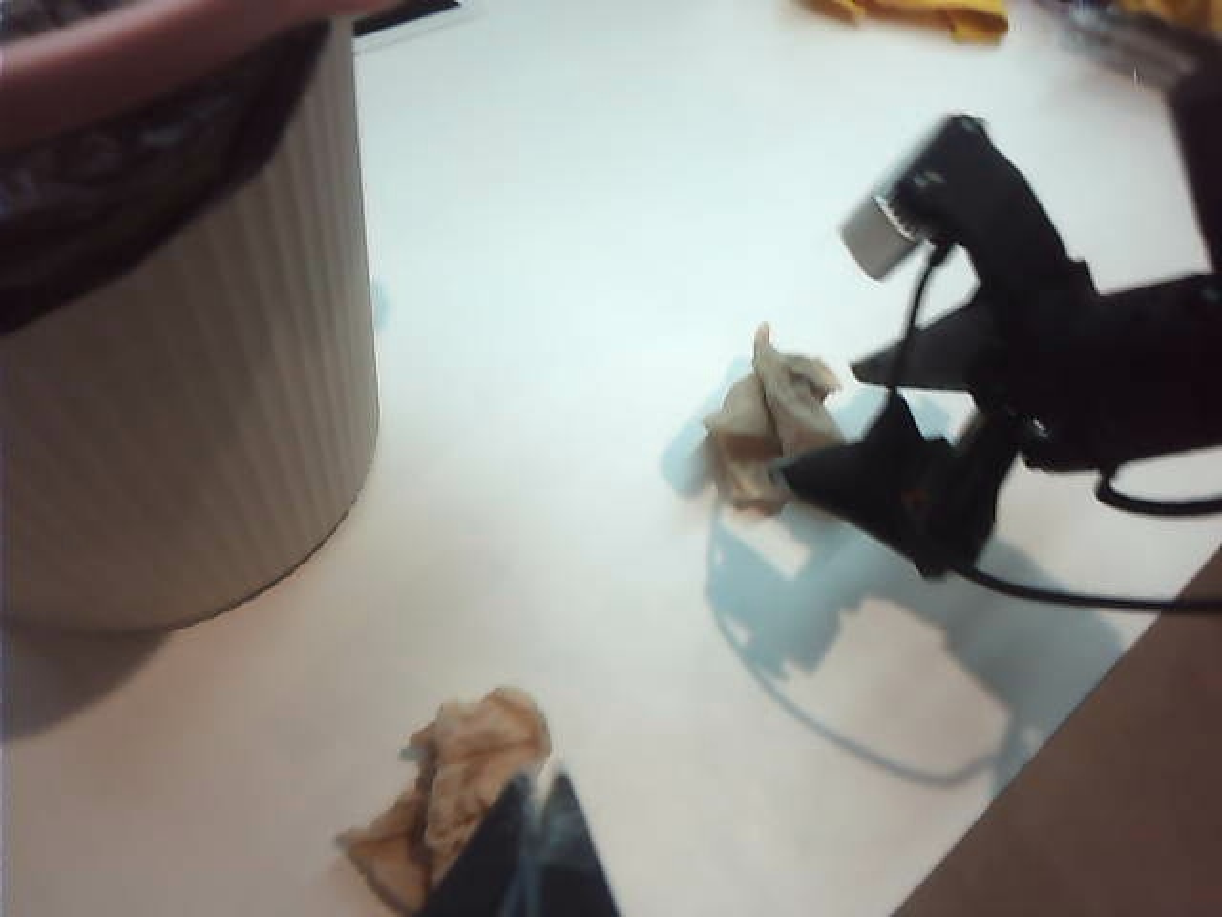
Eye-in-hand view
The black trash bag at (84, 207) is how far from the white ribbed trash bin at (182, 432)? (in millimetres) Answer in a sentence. That's roughly 103 mm.
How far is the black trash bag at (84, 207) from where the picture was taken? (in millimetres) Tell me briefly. Roughly 148 mm.
